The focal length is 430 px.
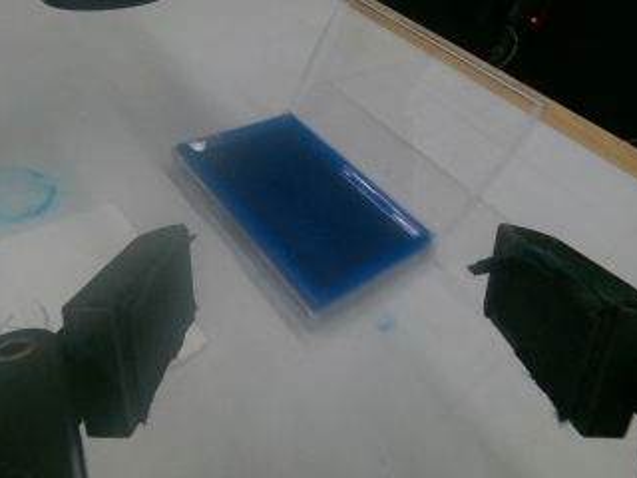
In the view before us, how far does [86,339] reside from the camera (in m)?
0.064

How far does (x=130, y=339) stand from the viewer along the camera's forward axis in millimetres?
68

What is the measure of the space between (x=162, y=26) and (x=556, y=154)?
1.159ft

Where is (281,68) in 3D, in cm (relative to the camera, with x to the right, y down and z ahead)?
(-3.2, -14.6, 36.8)

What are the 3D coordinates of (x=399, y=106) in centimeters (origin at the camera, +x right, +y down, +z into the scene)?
(6.0, -9.9, 32.5)

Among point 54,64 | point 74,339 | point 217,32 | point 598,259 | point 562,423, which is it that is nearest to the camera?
point 74,339

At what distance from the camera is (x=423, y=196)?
0.927ft

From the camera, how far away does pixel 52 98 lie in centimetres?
28.6

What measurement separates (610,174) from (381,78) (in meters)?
0.197

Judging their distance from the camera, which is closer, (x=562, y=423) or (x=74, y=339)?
(x=74, y=339)

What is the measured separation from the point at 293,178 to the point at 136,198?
0.291 ft

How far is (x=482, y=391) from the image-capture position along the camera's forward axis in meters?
0.196

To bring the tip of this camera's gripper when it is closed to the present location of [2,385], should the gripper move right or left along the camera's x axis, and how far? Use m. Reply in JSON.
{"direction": "left", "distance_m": 0.046}

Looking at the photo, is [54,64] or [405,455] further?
[54,64]

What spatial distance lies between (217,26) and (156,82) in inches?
4.67

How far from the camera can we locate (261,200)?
0.234 m

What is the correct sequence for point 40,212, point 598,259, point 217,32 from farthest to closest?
point 217,32 → point 598,259 → point 40,212

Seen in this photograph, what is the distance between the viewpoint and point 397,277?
9.14 inches

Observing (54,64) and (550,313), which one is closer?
(550,313)

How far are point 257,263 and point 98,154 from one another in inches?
4.99

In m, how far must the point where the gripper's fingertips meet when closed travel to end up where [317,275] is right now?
0.093

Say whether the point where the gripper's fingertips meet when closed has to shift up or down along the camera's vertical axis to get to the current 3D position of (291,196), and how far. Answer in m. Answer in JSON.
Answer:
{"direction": "up", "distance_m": 0.030}

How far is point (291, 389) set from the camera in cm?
18.1

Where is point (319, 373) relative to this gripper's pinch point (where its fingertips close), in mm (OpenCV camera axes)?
(-5, 52, 75)

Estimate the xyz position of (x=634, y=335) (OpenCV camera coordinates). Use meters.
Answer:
(0.049, 0.015, 0.068)

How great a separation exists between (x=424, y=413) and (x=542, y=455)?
0.165ft

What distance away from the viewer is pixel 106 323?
64 millimetres
